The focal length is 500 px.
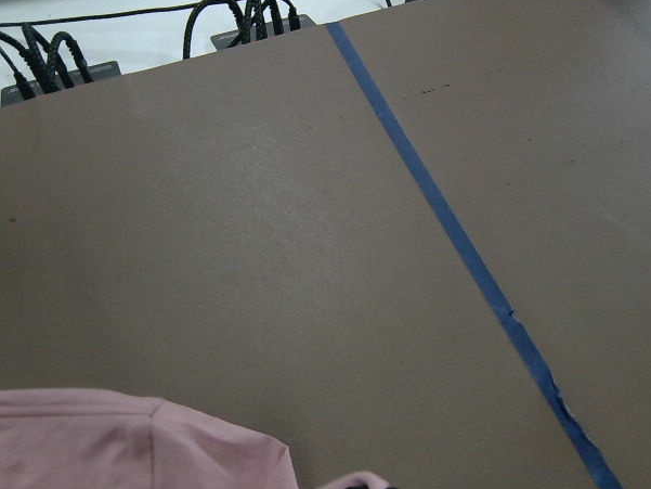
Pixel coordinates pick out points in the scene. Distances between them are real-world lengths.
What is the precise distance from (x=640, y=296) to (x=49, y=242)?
312 mm

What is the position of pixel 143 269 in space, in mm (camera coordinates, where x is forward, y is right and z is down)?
(254, -92, 13)

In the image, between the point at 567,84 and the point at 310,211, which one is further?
the point at 567,84

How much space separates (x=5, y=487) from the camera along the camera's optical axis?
203 millimetres

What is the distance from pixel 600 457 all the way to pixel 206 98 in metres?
0.285

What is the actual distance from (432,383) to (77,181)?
215mm

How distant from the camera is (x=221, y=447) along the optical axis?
0.704 ft

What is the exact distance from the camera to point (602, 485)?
222 mm

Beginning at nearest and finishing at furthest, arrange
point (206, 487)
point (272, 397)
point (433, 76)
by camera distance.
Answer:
1. point (206, 487)
2. point (272, 397)
3. point (433, 76)

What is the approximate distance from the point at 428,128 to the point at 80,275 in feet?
0.701

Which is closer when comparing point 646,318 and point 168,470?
point 168,470

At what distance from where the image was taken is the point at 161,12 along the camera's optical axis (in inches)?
18.59

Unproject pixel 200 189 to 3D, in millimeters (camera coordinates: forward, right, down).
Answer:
(279, -69, -31)

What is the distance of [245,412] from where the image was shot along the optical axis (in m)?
0.226

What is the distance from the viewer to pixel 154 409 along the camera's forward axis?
0.219 metres

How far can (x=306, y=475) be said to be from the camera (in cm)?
21.6

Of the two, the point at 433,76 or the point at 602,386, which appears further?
the point at 433,76

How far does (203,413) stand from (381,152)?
175mm

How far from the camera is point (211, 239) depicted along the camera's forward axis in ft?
0.870

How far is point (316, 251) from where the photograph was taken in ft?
0.873

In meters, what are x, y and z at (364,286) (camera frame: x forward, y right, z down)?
(0.258, 0.020, 0.022)

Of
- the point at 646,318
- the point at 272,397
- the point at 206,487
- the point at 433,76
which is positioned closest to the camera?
the point at 206,487

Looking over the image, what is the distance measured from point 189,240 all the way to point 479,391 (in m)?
0.164
